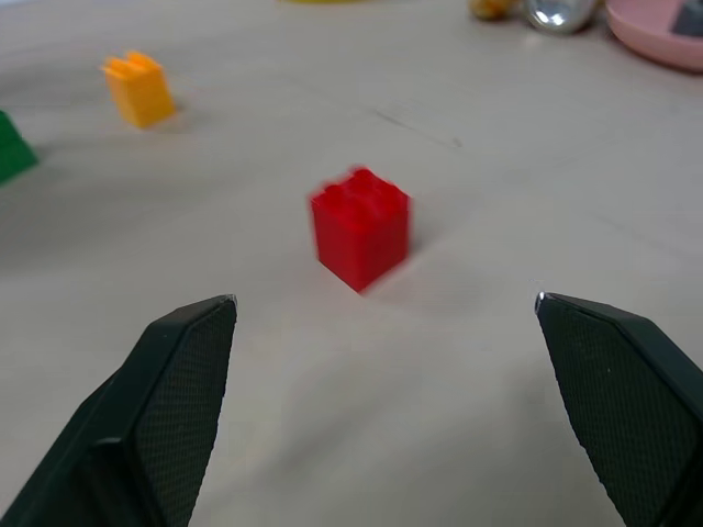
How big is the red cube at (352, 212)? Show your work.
True size ≈ 4.7 cm
Edge pixels: (330, 182), (393, 268)
Size in the image = √((393 - 330)² + (268 - 182)²) = 107 px
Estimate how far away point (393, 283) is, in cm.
19.4
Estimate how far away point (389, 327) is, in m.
0.176
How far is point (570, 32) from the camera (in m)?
0.404
